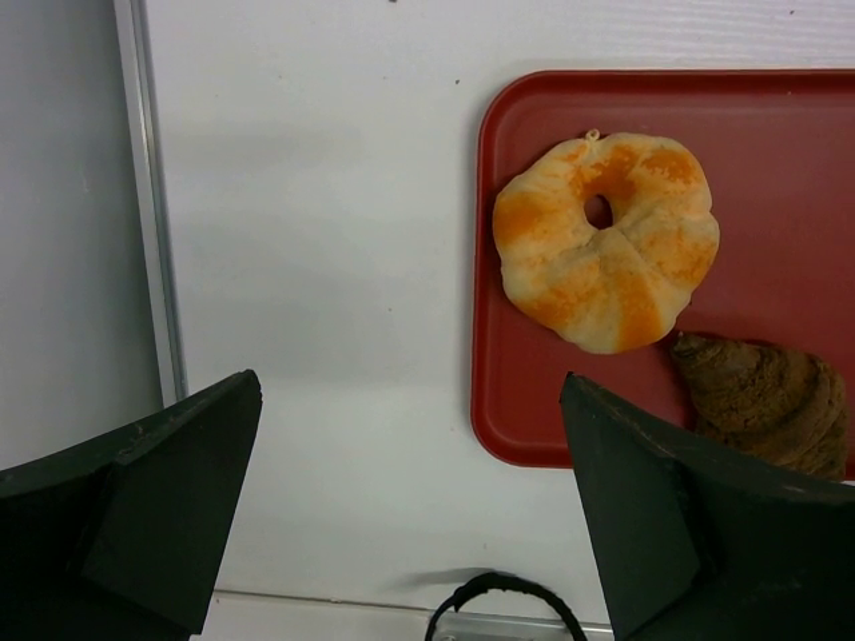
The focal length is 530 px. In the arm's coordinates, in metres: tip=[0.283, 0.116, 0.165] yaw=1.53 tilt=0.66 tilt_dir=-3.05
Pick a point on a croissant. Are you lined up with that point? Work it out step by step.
Croissant: at (770, 401)
Going straight down, the gripper lands at: (448, 292)
Offset right in the picture ≈ 0.166 m
Offset up in the picture ≈ -0.047 m
Picture right, in the arm's axes = (cos(yaw), sin(yaw)) = (cos(1.53), sin(1.53)) = (0.041, 0.999)
Picture up, in the arm's axes = (-sin(yaw), cos(yaw)) = (-0.999, 0.041)
Move = offset right * picture right + offset up * picture up = 0.166 * (0.041, 0.999) + (-0.047) * (-0.999, 0.041) = (0.054, 0.164) m
Target = tip + move = (0.283, 0.116) + (0.054, 0.164) = (0.337, 0.280) m
Length of the move = sqrt(0.054^2 + 0.164^2) = 0.173 m
Lined up (within 0.02 m)? 0.173 >= 0.02, so no
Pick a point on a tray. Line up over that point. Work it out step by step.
Tray: at (770, 134)
Going straight down, the gripper lands at: (448, 292)
Offset right in the picture ≈ 0.167 m
Offset up in the picture ≈ 0.085 m
Picture right, in the arm's axes = (cos(yaw), sin(yaw)) = (cos(1.53), sin(1.53)) = (0.041, 0.999)
Picture up, in the arm's axes = (-sin(yaw), cos(yaw)) = (-0.999, 0.041)
Move = offset right * picture right + offset up * picture up = 0.167 * (0.041, 0.999) + 0.085 * (-0.999, 0.041) = (-0.078, 0.170) m
Target = tip + move = (0.283, 0.116) + (-0.078, 0.170) = (0.205, 0.286) m
Length of the move = sqrt((-0.078)^2 + 0.170^2) = 0.187 m
Lined up before moving (within 0.02 m)? 0.187 >= 0.02, so no
